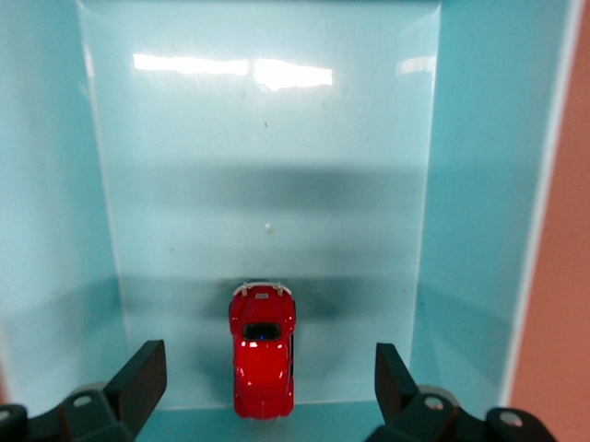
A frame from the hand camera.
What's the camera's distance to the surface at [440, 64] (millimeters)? 227 mm
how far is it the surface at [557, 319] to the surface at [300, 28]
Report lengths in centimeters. 29.9 cm
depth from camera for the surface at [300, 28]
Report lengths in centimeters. 22.0 cm
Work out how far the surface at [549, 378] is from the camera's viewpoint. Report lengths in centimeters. 30.3 cm
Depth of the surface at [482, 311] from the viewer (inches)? 7.8 in
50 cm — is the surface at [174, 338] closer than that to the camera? yes
